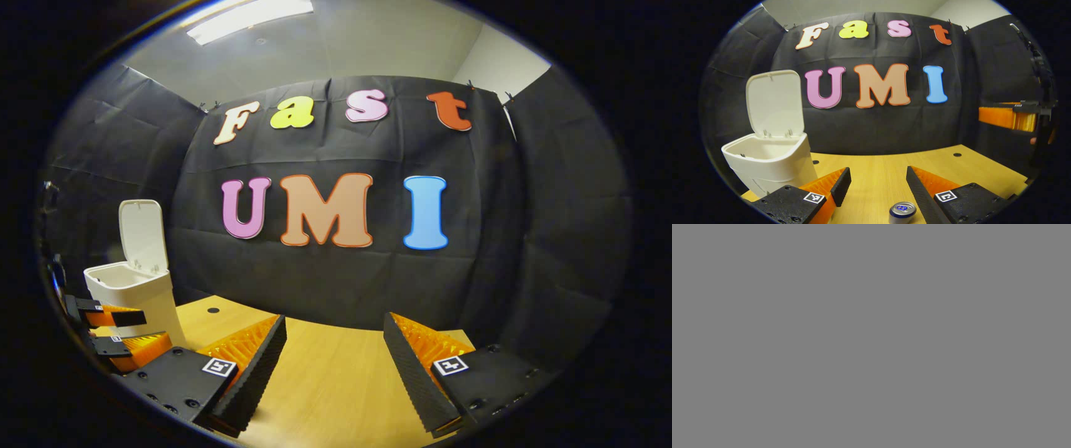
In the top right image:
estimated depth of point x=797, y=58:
30.1 inches.
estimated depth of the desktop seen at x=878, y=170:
21.0 inches.
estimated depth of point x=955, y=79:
27.4 inches.
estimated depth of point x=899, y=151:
31.0 inches.
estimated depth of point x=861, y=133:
31.0 inches.
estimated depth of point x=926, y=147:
30.2 inches.
